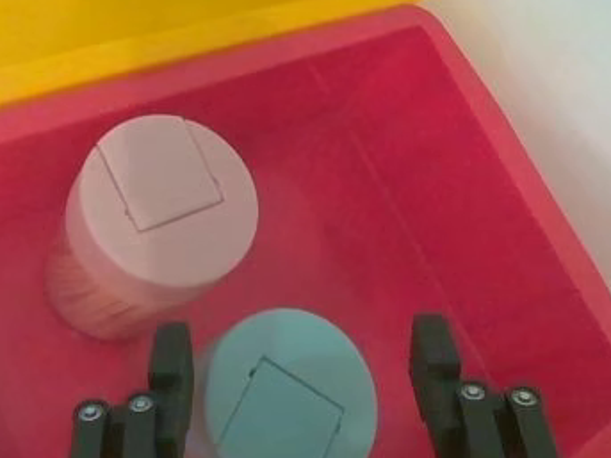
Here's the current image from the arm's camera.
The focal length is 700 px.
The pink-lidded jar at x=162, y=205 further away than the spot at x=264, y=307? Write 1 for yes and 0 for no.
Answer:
0
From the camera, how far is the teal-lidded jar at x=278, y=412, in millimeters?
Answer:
I'd say 181 mm.
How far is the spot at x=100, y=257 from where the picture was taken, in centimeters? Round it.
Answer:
I'd say 18 cm.
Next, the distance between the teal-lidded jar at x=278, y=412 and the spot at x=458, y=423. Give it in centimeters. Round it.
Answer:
Just about 5 cm.
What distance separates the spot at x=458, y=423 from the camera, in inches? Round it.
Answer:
It's about 6 in away.
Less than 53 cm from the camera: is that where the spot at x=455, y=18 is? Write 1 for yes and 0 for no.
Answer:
1
